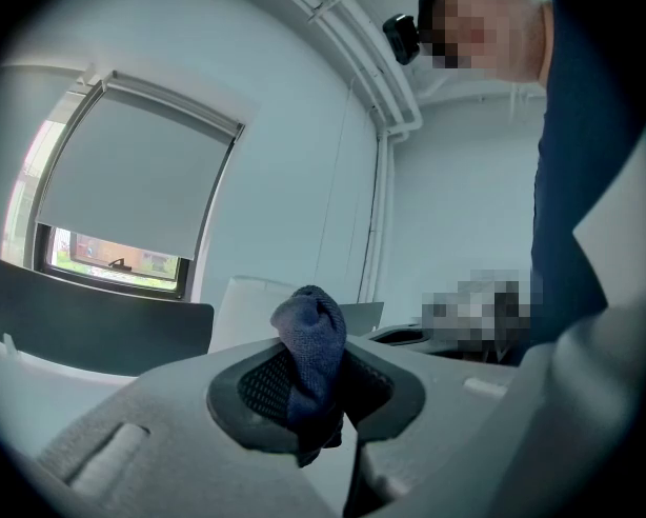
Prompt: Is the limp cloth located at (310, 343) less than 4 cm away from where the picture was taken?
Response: no

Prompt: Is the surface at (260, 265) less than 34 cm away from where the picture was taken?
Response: no

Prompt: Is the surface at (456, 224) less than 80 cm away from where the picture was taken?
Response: no

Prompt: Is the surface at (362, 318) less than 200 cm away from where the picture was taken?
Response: yes

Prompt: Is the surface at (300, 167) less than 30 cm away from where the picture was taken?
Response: no

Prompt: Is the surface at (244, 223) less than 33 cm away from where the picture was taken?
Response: no

